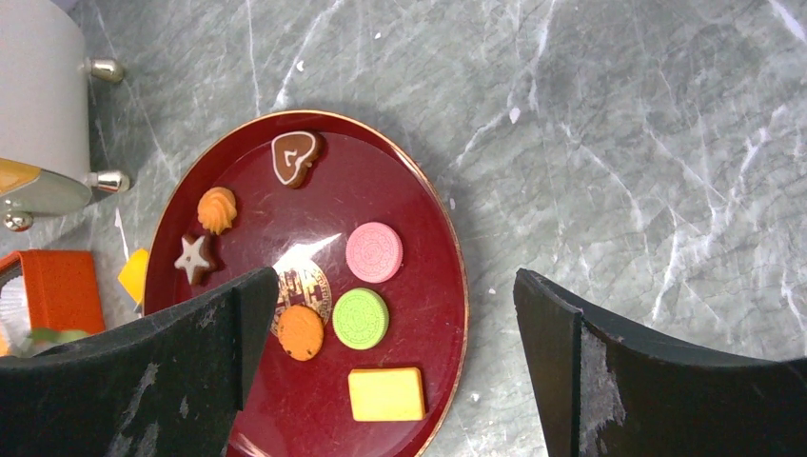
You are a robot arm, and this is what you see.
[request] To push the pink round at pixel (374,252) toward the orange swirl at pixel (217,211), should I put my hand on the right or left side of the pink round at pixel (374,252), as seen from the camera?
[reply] right
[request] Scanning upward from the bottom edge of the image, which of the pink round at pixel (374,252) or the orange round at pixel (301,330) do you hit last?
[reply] the pink round
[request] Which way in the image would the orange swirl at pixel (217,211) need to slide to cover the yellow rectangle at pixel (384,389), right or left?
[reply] right
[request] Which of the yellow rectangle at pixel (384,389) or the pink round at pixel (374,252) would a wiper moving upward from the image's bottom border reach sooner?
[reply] the yellow rectangle
